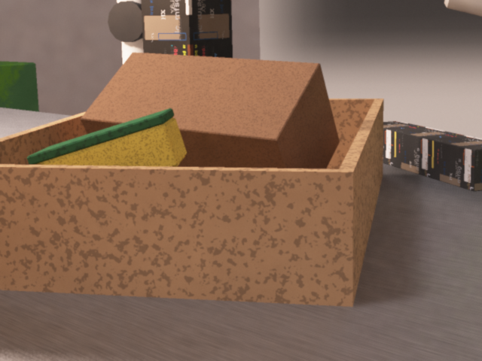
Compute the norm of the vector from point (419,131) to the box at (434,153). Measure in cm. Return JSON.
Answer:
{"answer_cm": 5.8}
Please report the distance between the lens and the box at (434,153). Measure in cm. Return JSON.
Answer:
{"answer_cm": 79.5}
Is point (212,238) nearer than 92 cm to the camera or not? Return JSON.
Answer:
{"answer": true}
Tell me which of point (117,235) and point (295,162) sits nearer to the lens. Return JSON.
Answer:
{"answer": "point (117,235)"}
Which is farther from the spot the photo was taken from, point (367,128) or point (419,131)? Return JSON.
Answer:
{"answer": "point (419,131)"}
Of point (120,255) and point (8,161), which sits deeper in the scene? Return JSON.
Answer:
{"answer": "point (8,161)"}
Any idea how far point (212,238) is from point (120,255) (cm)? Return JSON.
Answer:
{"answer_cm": 5.5}
